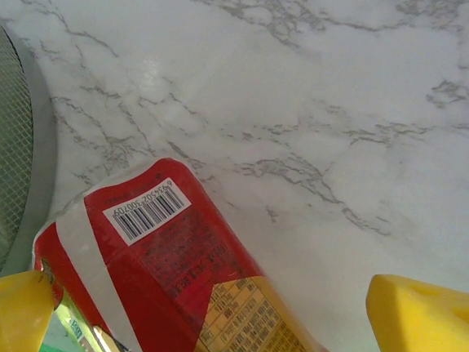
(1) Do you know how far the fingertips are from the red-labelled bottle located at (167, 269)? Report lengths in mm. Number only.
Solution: 17
